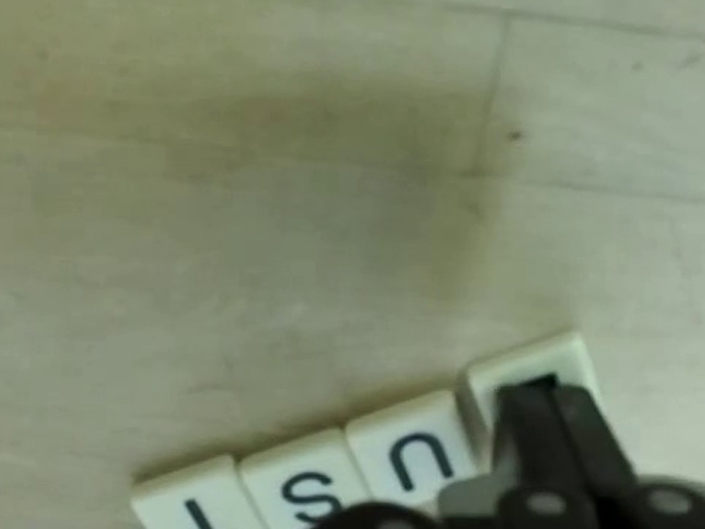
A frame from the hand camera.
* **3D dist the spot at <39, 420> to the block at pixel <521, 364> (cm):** 7.7
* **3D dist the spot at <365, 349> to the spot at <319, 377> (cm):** 0.9
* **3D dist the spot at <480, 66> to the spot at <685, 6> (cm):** 2.8
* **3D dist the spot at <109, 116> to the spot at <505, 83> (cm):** 5.4
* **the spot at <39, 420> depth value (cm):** 16.9
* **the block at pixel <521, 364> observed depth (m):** 0.169
